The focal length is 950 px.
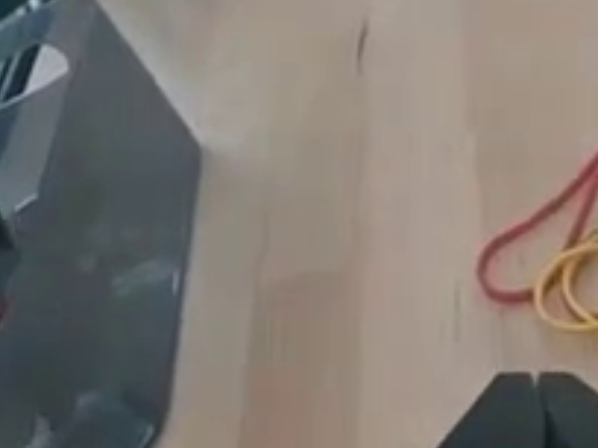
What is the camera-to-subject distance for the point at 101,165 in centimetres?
36.0

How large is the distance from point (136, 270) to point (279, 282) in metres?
0.052

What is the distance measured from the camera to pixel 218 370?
13.71 inches

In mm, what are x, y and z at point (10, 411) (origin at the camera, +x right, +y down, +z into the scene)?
(-88, 59, 307)

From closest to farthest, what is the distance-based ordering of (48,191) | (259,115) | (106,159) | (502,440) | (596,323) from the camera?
(502,440) < (596,323) < (48,191) < (106,159) < (259,115)

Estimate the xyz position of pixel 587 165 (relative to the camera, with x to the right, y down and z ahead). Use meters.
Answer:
(0.097, -0.020, 0.311)

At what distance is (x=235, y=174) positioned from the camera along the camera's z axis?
420 mm

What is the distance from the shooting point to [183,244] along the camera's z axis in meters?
0.397

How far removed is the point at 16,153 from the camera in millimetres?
480

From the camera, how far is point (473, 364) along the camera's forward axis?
286 mm

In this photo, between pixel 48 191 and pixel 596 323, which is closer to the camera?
pixel 596 323

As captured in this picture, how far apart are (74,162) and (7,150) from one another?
14.9 centimetres

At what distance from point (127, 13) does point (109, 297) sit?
0.283 metres

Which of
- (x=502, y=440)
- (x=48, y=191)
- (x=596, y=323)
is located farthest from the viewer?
(x=48, y=191)

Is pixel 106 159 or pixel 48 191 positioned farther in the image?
pixel 106 159

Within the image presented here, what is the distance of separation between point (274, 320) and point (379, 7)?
0.557ft

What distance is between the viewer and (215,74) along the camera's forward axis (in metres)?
0.482

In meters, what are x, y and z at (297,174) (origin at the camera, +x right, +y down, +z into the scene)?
(0.001, -0.020, 0.395)

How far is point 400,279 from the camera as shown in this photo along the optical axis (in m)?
0.326

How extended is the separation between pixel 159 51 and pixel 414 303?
0.881ft

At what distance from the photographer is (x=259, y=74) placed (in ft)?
1.510

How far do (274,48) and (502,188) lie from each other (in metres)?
0.179

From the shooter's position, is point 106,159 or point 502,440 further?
point 106,159
